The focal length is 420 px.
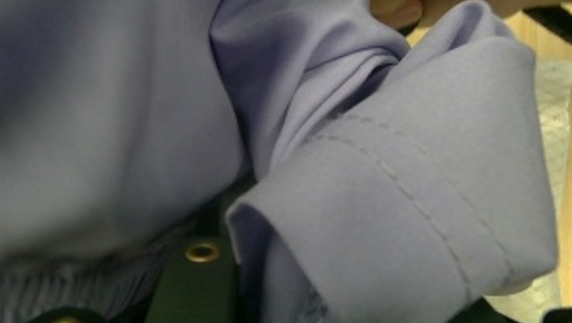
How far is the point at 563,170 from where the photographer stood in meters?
0.262

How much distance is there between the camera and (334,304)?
2.49 inches

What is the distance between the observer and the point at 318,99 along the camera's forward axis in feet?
0.326

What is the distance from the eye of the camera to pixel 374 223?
65mm

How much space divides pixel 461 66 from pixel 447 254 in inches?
1.33

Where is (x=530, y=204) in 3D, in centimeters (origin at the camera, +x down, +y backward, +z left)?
(0.7, -7.4, -4.0)

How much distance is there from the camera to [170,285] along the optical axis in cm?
6.6

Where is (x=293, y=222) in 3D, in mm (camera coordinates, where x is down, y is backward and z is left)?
(10, -66, -1)

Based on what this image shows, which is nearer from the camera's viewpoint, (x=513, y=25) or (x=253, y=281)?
(x=253, y=281)

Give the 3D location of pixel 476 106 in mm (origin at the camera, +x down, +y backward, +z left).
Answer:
(-9, -73, -32)

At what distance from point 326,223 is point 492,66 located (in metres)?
0.042

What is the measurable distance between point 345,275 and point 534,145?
1.71 inches

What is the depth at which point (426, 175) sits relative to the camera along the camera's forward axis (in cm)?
6.8

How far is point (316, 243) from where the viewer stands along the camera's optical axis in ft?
0.214

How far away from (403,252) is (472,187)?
0.052 feet

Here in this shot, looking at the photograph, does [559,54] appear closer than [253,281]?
No

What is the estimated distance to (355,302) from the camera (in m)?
0.063

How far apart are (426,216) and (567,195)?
0.232 metres

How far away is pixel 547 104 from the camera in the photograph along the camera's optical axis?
293 mm

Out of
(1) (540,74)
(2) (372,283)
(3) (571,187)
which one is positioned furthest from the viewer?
(1) (540,74)

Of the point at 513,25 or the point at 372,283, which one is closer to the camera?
the point at 372,283

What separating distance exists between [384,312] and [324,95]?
53mm

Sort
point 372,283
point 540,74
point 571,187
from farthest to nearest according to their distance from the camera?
point 540,74
point 571,187
point 372,283
